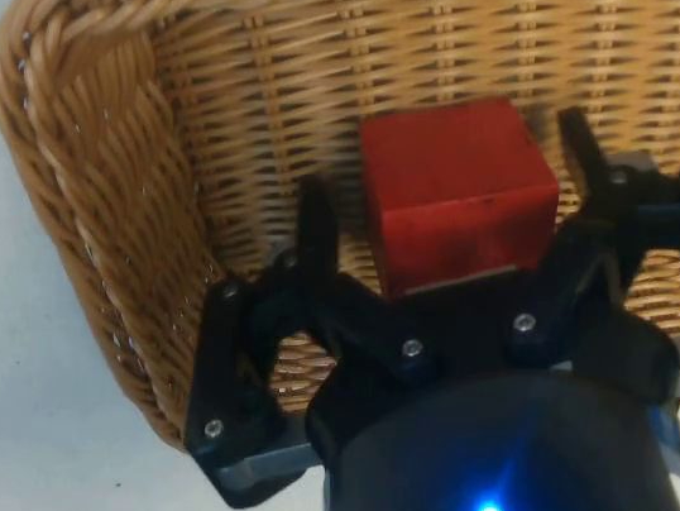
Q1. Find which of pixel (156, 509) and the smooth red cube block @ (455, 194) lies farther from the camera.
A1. pixel (156, 509)

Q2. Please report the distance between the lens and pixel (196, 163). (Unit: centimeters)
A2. 25.3 cm

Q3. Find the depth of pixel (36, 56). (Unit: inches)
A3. 6.9 in

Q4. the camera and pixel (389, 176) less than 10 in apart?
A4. yes

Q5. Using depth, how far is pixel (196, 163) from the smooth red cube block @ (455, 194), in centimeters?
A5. 9.1 cm

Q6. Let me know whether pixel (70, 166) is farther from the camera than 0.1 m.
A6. yes

